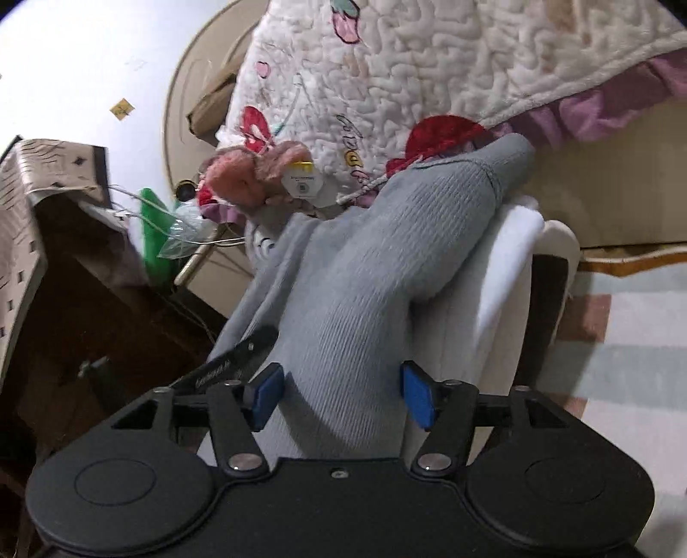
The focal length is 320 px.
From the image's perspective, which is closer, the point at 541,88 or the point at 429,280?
the point at 429,280

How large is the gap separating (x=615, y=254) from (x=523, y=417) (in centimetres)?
36.4

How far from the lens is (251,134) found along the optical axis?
2.187 ft

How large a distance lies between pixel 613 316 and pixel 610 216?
0.408 ft

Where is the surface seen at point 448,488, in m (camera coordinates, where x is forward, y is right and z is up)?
(0.050, 0.019, -0.036)

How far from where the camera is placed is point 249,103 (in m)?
0.600

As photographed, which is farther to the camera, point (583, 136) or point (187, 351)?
point (187, 351)

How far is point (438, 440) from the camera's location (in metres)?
0.066

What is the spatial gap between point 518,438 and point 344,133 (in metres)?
0.494

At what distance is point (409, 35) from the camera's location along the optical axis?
0.829 feet

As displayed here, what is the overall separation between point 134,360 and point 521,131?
0.643 meters

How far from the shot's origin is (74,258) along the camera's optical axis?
0.401 meters

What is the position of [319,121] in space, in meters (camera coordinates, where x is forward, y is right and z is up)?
(0.469, -0.043, 0.290)

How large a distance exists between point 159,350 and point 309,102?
48.7cm

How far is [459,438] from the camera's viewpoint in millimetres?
65

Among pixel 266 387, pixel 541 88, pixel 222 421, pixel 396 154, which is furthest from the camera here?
pixel 396 154

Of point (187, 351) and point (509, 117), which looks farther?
point (187, 351)

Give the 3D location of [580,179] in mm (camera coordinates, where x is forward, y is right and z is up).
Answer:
(276, 269, 136)

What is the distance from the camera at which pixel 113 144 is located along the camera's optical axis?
2.822 feet

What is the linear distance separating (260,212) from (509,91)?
18.23 inches

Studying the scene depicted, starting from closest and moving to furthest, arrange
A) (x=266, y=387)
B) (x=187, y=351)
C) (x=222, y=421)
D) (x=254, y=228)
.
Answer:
(x=222, y=421), (x=266, y=387), (x=187, y=351), (x=254, y=228)

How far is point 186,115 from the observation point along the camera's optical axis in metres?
0.947

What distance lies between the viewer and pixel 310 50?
36.4 cm
